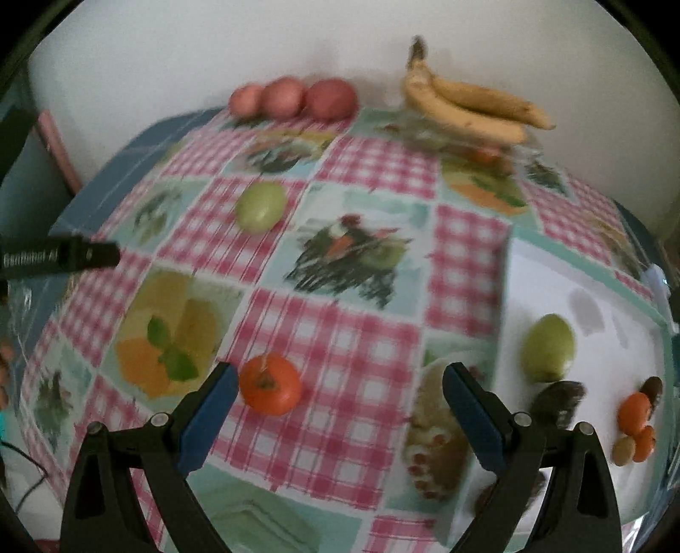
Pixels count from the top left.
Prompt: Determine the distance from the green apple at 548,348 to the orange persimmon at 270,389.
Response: 169 millimetres

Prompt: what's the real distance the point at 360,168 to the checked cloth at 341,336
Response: 185 millimetres

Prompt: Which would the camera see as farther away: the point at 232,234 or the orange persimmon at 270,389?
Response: the point at 232,234

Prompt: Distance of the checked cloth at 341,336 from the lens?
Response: 171 millimetres

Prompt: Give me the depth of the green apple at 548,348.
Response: 123 millimetres

